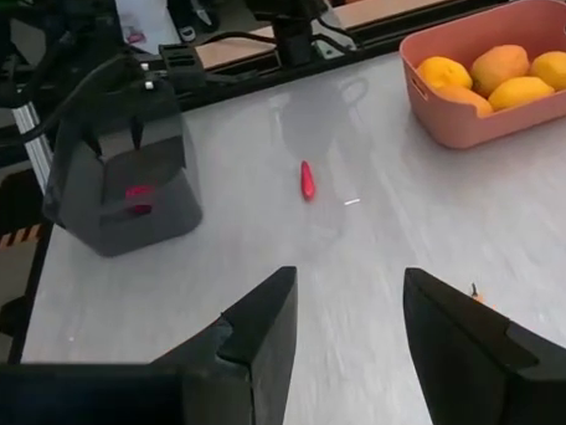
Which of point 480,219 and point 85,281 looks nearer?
point 480,219

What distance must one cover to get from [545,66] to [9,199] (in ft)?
7.289

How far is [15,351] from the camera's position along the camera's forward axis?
41.5 centimetres

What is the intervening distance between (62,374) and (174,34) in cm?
250.9

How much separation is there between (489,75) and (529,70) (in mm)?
51

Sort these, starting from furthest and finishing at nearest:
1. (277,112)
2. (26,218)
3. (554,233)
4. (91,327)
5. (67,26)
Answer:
1. (26,218)
2. (277,112)
3. (91,327)
4. (554,233)
5. (67,26)

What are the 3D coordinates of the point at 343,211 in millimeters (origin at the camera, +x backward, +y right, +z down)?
(-430, 66, -1)

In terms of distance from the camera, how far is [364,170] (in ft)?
1.509

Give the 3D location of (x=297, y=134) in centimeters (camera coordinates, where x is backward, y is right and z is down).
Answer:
(-52.5, 2.0, -10.1)

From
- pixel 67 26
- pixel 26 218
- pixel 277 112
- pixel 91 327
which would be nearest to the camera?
pixel 67 26

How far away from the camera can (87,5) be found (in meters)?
0.316

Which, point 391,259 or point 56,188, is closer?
point 391,259

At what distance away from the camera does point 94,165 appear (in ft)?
1.790

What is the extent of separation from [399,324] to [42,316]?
361 millimetres

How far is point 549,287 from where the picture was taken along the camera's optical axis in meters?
0.329

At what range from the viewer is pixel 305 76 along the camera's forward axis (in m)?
0.601

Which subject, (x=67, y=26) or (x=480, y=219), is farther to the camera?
(x=480, y=219)

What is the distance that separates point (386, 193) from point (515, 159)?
0.481 ft

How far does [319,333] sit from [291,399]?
0.192ft

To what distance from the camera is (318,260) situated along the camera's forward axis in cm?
40.0

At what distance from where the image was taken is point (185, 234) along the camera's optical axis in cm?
46.0

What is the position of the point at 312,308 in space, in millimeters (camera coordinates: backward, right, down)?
(-370, 28, 89)

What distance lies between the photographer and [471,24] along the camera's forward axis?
465 millimetres
